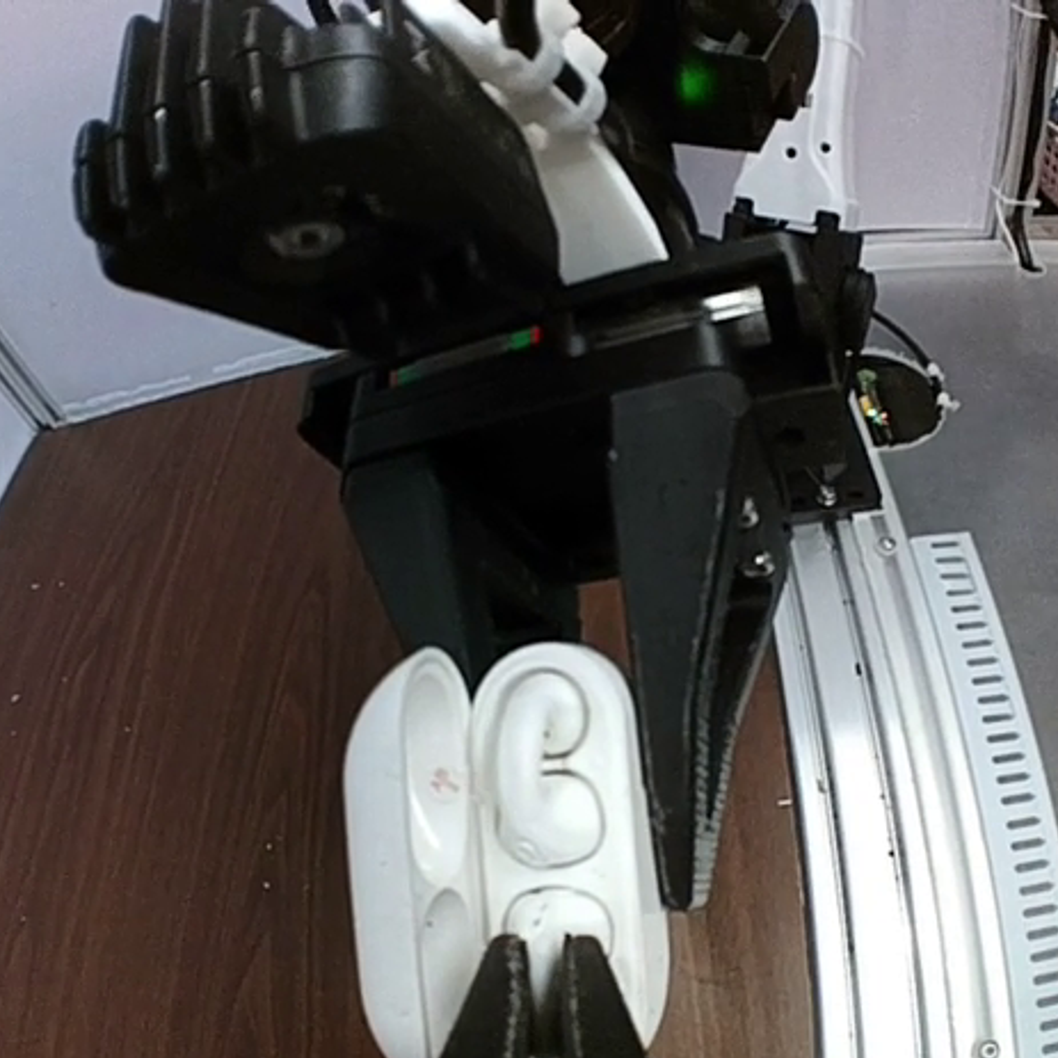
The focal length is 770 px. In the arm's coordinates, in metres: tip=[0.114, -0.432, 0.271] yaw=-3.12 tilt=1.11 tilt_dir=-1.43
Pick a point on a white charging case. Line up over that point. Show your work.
White charging case: pixel (437, 890)
Where the gripper would land: (675, 1048)
Offset right in the image ≈ -0.013 m
Offset up in the image ≈ 0.010 m
Image right, in the arm's axes = (cos(yaw), sin(yaw)) = (cos(-3.12), sin(-3.12)) = (-1.000, -0.022)
Image up, in the arm's axes = (-sin(yaw), cos(yaw)) = (0.022, -1.000)
Move = offset right × image right + offset up × image up = -0.013 × (-1.000, -0.022) + 0.010 × (0.022, -1.000) = (0.013, -0.010) m
Goal = tip + move = (0.114, -0.432) + (0.013, -0.010) = (0.127, -0.442) m
Length of the move = √(0.013² + (-0.010)²) = 0.016 m
Lined up already (within 0.02 m)? 0.016 < 0.02, so yes
